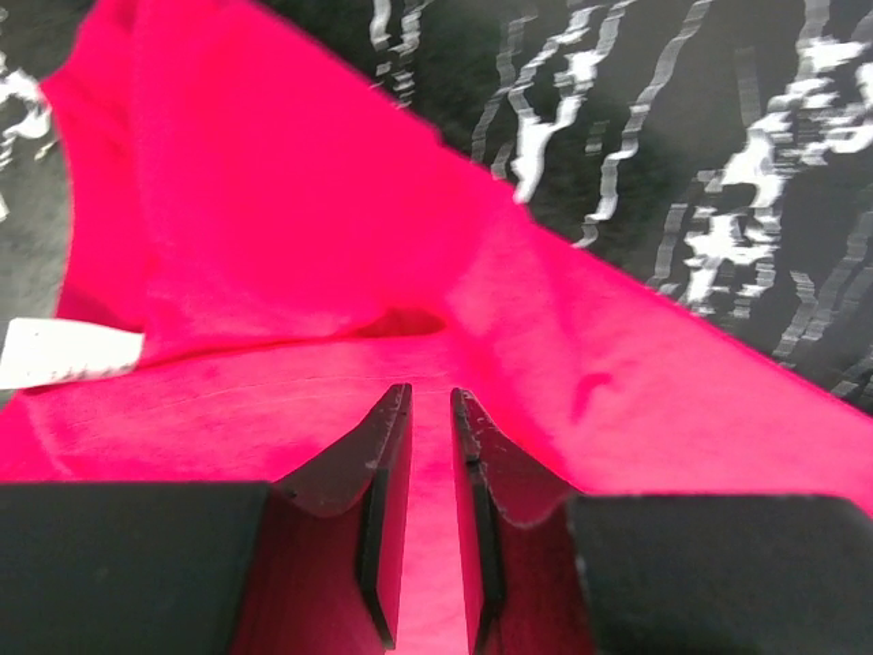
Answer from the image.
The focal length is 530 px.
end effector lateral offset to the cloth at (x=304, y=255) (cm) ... 4 left
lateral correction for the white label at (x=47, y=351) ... left
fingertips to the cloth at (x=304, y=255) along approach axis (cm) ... 5
